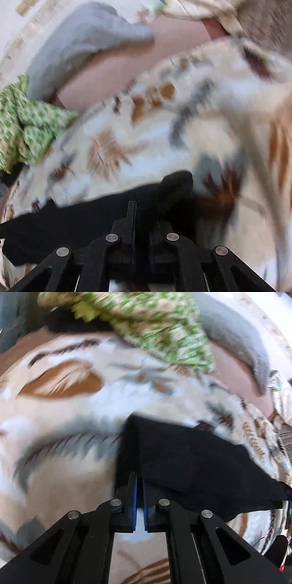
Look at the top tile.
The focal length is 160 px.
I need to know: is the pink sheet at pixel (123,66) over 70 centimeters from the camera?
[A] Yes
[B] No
B
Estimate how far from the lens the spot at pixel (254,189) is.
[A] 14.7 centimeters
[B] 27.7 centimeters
A
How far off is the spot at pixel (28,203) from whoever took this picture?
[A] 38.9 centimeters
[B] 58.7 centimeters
A
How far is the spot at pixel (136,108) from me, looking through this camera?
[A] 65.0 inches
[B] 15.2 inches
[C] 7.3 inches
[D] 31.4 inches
B
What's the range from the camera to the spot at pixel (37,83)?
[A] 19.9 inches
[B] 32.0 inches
A
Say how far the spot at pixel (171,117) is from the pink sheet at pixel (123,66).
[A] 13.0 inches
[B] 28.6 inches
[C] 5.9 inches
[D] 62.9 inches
A
